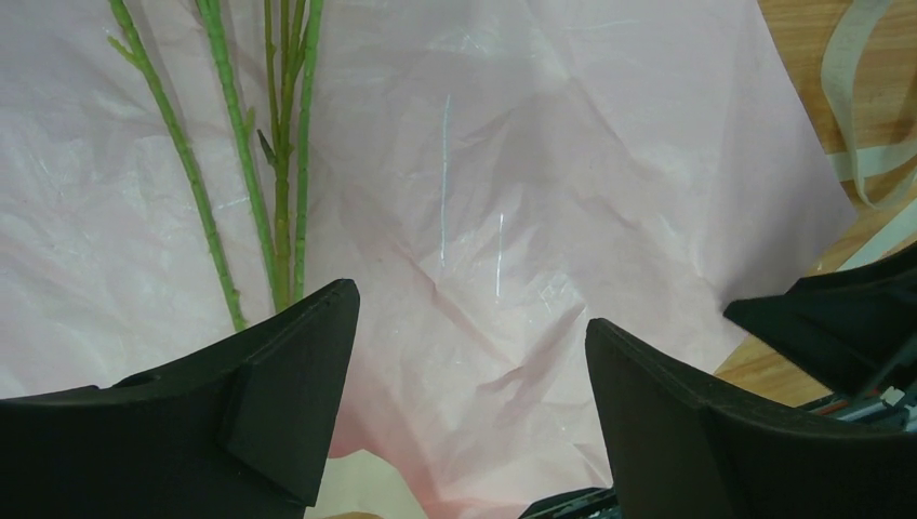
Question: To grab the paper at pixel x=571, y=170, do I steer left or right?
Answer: right

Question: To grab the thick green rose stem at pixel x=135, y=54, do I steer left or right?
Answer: left

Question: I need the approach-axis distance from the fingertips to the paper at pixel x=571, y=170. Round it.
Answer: around 14 cm

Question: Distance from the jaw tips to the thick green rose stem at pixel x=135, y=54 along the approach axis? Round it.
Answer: around 11 cm

